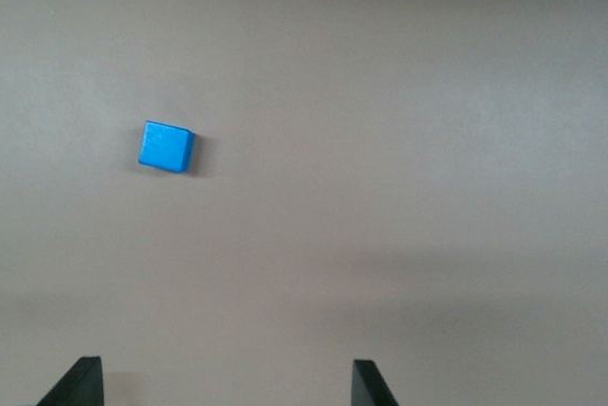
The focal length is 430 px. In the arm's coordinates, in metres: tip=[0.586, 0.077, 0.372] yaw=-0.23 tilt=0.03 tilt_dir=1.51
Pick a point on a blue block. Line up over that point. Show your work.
Blue block: at (167, 147)
Going straight down, the gripper lands at: (250, 237)
Gap right in the picture ≈ -0.091 m
Gap up in the picture ≈ 0.110 m
Picture right, in the arm's axes = (cos(yaw), sin(yaw)) = (cos(-0.23), sin(-0.23)) = (0.974, -0.228)
Picture up, in the arm's axes = (-sin(yaw), cos(yaw)) = (0.228, 0.974)
Move = gap right · picture right + gap up · picture up = -0.091 · (0.974, -0.228) + 0.110 · (0.228, 0.974) = (-0.064, 0.128) m
Target = tip + move = (0.586, 0.077) + (-0.064, 0.128) = (0.522, 0.205) m
Distance to move = √((-0.064)² + 0.128²) = 0.143 m
Lined up before moving (within 0.02 m)? 0.143 ≥ 0.02, so no
